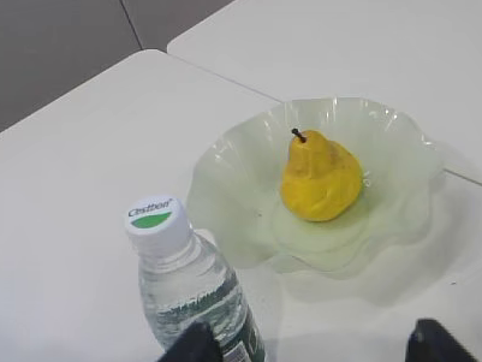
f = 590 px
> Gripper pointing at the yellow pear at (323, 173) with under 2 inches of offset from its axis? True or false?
False.
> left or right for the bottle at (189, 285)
Left.
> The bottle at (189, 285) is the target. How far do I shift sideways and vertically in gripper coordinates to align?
6.4 centimetres left, 10.2 centimetres down.
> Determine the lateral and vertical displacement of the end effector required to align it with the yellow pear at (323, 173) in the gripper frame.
2.0 centimetres right, 10.0 centimetres down.
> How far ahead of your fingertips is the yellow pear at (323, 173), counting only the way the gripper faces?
About 36.3 centimetres.
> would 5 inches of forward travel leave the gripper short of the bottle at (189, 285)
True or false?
True.
